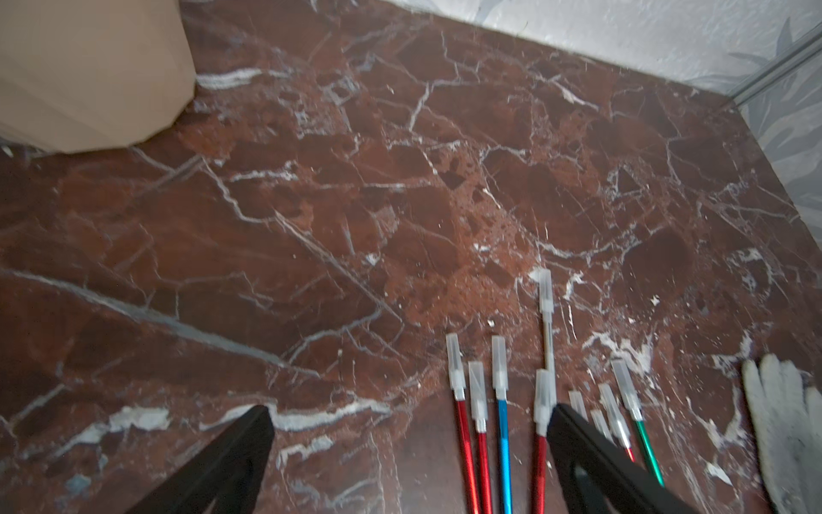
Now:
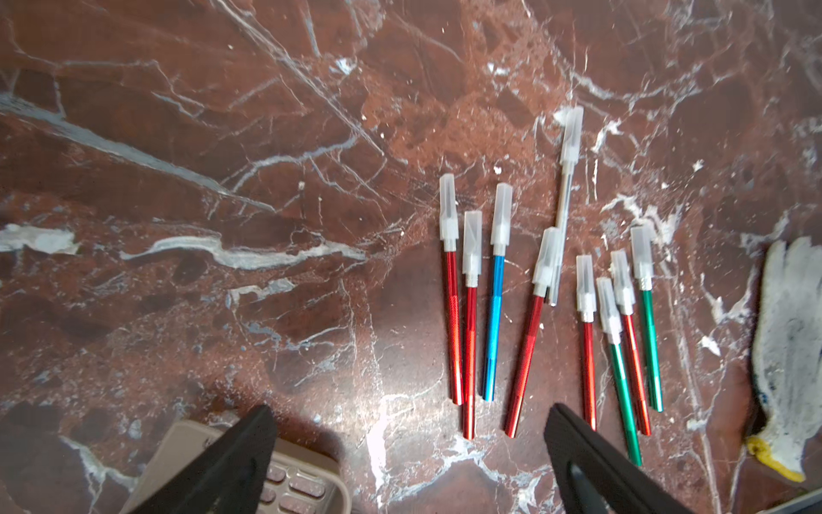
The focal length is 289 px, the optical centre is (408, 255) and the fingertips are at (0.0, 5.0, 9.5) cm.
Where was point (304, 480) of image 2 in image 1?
out of view
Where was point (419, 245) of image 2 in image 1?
[434, 395]
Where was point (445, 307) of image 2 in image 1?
[460, 453]
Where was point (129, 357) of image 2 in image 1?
out of view
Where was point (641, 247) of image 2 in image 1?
[623, 379]
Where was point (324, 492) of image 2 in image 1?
out of view
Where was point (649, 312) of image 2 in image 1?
[647, 443]
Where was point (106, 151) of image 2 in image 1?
[202, 342]
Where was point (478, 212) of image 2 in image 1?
[479, 363]
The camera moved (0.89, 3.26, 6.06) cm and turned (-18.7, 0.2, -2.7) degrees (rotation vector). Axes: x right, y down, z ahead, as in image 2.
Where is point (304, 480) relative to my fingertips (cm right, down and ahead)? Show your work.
In image 1: out of view, so can't triangulate
Estimated depth ≈ 14.9 cm
Right of the camera ≈ -5.4 cm
Down from the camera ≈ 10.9 cm
From the fingertips = (right, down, depth) − fingertips = (-5.4, 10.9, 14.9) − (0.0, 5.0, 9.5) = (-5.4, 5.9, 5.4) cm
Between the fingers? no
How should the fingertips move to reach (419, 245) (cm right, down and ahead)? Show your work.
In image 1: (434, 395)
Lens distortion: small, but non-square pixels can throw off triangulation
Estimated depth ≈ 19.4 cm
Right of the camera = (x − centre x) × depth ÷ focal length = (419 − 408) × 19.4 ÷ 289 = 0.7 cm
Down from the camera = (y − centre y) × depth ÷ focal length = (245 − 255) × 19.4 ÷ 289 = -0.7 cm
From the fingertips = (right, down, depth) − fingertips = (0.7, -0.7, 19.4) − (0.0, 5.0, 9.5) = (0.7, -5.7, 9.9) cm
Between the fingers? no
